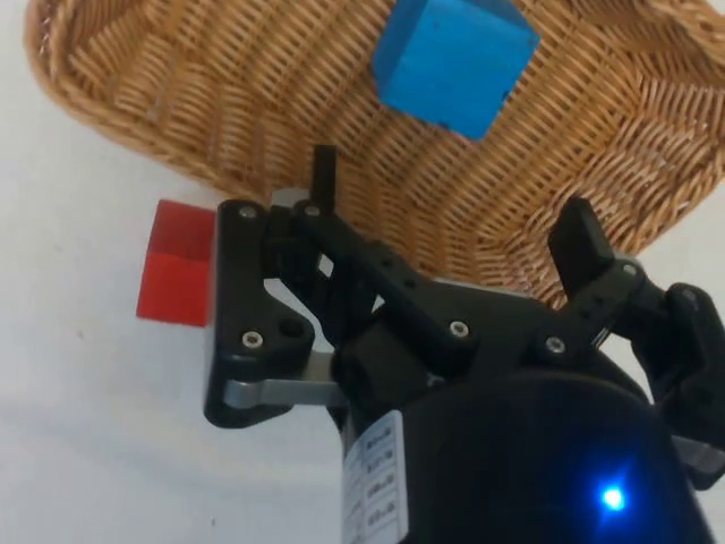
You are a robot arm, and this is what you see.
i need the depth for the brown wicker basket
Roughly 36.1 centimeters.

